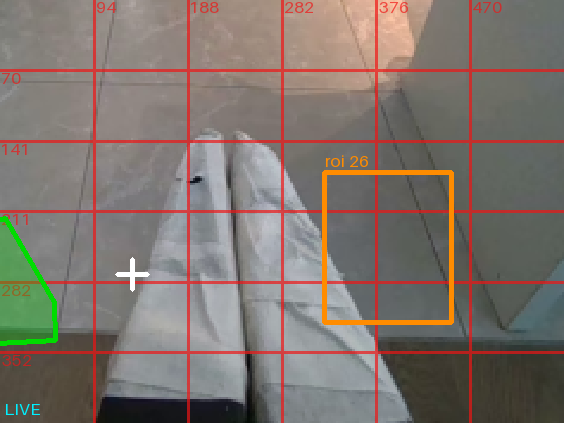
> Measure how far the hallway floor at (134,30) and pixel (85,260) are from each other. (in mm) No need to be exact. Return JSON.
{"result_mm": 713}
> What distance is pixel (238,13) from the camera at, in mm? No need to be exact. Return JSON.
{"result_mm": 1493}
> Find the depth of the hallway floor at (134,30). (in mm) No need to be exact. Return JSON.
{"result_mm": 1378}
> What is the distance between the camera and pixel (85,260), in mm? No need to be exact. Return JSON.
{"result_mm": 906}
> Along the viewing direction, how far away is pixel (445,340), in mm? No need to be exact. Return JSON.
{"result_mm": 929}
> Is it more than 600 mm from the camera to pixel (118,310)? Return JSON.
{"result": true}
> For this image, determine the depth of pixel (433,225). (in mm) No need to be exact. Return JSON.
{"result_mm": 1087}
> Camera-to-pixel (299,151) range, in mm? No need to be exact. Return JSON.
{"result_mm": 1165}
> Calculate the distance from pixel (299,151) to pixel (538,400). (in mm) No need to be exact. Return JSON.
{"result_mm": 563}
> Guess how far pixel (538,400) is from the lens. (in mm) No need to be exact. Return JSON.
{"result_mm": 894}
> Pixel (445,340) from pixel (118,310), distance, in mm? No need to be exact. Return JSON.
{"result_mm": 490}
